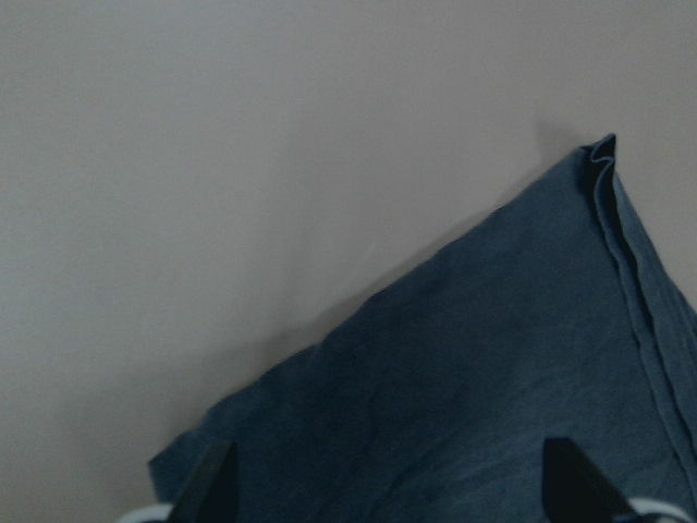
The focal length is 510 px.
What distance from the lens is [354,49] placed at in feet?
0.915

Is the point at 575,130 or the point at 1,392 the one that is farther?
the point at 575,130

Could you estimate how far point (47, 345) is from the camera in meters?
0.194

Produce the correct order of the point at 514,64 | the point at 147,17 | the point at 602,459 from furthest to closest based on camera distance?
1. the point at 514,64
2. the point at 602,459
3. the point at 147,17

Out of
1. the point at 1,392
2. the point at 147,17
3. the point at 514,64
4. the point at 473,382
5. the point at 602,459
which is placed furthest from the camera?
the point at 514,64

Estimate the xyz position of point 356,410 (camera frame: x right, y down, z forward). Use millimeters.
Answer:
(4, 69, 238)

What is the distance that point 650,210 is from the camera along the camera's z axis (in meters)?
0.360

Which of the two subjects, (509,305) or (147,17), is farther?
(509,305)

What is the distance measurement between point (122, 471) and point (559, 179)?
28.6cm

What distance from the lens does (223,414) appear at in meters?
0.213

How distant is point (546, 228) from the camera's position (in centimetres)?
30.5

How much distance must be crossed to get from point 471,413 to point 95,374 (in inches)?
6.96

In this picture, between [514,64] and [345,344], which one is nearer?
[345,344]

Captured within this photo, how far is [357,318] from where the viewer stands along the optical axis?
0.247 m

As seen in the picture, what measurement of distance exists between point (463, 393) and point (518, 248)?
91 mm

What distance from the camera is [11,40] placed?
209 millimetres

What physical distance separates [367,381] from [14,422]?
0.144 metres

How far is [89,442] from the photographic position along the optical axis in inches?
7.67

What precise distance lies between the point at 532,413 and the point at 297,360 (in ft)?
0.451

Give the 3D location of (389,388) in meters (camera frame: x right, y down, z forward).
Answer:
(0.020, 0.060, 0.246)

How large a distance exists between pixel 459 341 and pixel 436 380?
0.084 feet

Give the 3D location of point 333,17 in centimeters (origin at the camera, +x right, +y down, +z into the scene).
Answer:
(-0.8, -13.4, 27.7)

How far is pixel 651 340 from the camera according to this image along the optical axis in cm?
32.4
